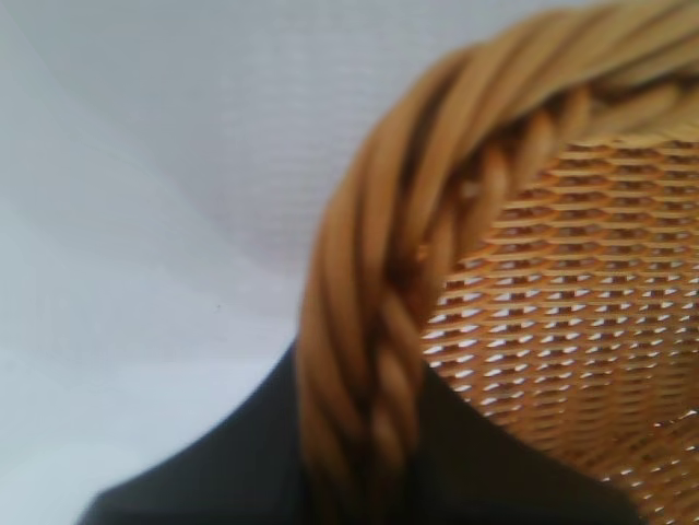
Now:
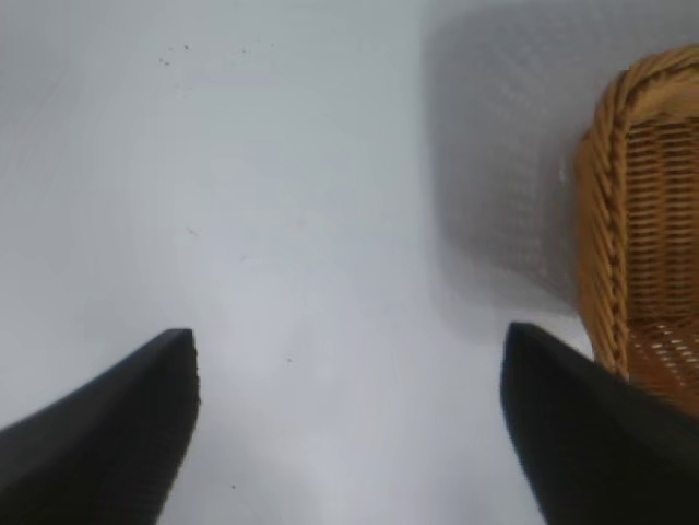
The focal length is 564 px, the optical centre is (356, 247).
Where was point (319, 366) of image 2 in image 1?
out of view
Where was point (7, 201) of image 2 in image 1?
out of view
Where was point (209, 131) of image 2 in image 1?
out of view
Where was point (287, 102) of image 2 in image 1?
out of view
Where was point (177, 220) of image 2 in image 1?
out of view
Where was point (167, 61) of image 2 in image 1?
out of view
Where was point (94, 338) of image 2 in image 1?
out of view
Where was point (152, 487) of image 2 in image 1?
on the gripper
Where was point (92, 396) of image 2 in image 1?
on the gripper
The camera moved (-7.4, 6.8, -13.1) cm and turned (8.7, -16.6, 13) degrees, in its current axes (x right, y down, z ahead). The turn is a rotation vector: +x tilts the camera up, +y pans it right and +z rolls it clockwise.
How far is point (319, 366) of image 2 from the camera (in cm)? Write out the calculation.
Same point in image 1: out of view, so can't triangulate
Depth ≈ 35.1 cm
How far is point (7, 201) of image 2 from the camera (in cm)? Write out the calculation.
Same point in image 1: out of view, so can't triangulate
Depth ≈ 32.1 cm
